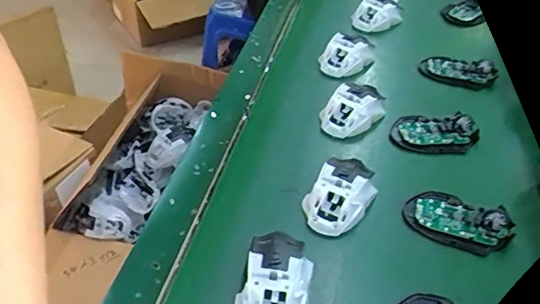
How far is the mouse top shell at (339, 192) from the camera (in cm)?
58.6
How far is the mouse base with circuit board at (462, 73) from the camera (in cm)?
79.5
